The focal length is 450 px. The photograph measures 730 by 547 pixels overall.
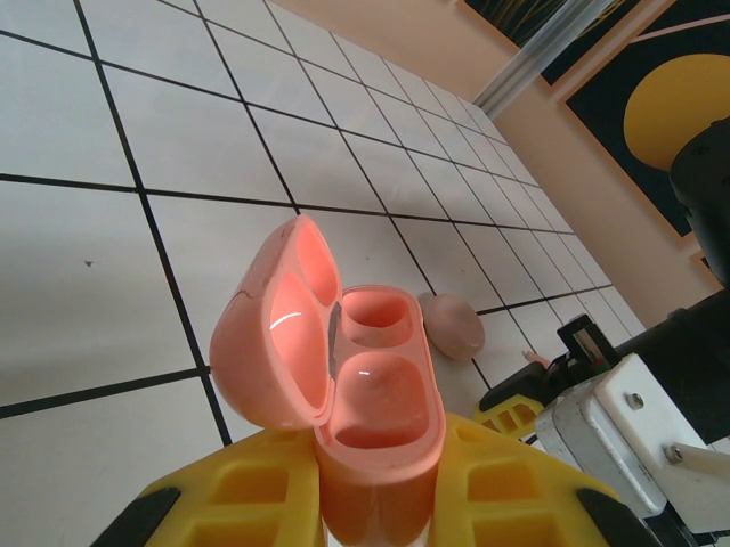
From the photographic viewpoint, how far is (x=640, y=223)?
0.738 meters

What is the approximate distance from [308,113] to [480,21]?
0.483 metres

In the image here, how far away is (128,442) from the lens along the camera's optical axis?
0.516 ft

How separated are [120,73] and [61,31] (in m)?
0.036

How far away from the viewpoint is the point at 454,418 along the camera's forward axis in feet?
0.269

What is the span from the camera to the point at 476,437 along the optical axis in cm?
7.8

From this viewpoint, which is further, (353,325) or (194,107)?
(194,107)

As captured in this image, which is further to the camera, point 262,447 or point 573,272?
point 573,272

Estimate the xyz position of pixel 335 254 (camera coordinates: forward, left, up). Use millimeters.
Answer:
(297, 18, 14)

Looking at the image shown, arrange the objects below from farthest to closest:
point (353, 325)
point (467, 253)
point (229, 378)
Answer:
point (467, 253)
point (353, 325)
point (229, 378)

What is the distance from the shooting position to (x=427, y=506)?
0.233 feet

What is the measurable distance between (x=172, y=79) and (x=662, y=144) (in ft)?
2.441

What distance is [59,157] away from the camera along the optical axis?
0.207 m

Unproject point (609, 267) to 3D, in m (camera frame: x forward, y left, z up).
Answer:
(0.766, -0.422, 0.015)

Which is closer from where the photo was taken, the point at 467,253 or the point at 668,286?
the point at 467,253

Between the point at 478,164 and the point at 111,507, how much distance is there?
1.908 feet

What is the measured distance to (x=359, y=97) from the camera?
1.597 ft

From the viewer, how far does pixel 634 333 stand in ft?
2.067

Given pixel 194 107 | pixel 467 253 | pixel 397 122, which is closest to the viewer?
pixel 194 107

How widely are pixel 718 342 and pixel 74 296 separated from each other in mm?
274

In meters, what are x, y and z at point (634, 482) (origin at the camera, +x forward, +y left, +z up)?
(0.145, -0.088, -0.067)

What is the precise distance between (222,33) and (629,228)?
0.687 m

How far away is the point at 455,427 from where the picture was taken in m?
0.079
